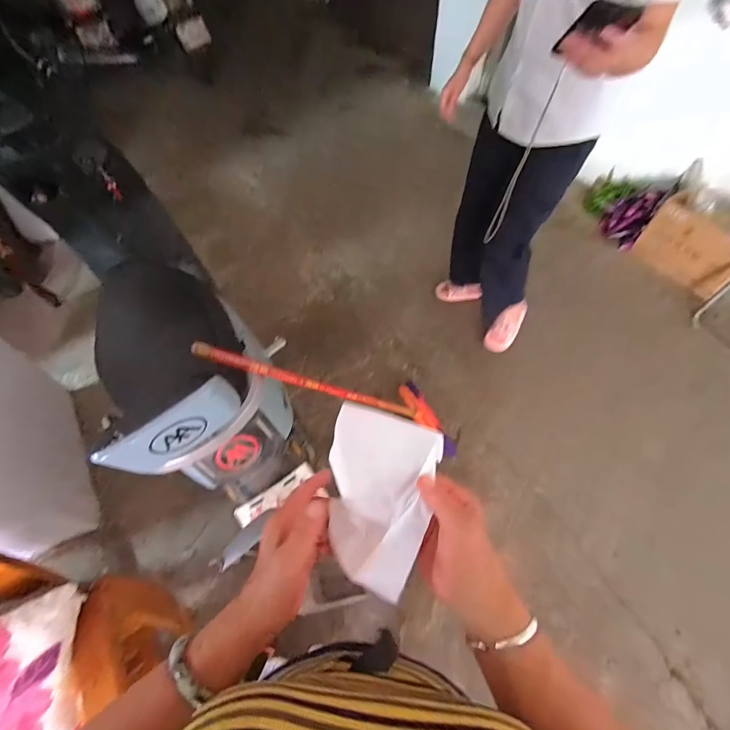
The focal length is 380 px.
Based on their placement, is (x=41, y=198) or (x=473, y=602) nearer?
(x=473, y=602)

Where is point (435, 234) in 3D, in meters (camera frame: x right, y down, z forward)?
(0.370, -0.687, 2.012)

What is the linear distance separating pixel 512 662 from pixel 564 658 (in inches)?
45.61

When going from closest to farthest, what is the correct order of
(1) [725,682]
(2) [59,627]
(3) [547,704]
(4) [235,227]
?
1. (3) [547,704]
2. (2) [59,627]
3. (1) [725,682]
4. (4) [235,227]

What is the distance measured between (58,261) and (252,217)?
3.291 ft

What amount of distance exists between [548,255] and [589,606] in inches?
63.80

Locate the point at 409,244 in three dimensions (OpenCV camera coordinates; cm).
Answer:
(24.0, -65.0, 205.6)

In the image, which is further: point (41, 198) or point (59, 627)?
point (41, 198)

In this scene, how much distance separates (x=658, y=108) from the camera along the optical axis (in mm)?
1679

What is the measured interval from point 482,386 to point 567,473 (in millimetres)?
436

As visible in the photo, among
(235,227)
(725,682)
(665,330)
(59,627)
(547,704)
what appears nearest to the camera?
(547,704)

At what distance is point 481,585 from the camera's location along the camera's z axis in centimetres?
31.6

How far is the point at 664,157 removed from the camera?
1790 mm

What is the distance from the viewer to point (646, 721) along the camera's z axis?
104.2cm

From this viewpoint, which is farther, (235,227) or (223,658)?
(235,227)

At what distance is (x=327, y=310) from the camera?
1873mm

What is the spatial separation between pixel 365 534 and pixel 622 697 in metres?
1.275

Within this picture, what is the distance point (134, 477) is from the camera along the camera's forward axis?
1331 millimetres

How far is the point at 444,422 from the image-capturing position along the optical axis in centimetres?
153.8

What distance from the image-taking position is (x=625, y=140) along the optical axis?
6.151 ft

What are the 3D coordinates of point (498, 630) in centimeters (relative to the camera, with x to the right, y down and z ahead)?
(10.8, 21.5, 30.9)

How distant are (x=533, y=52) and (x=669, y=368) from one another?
56.83 inches

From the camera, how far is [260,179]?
2.292m
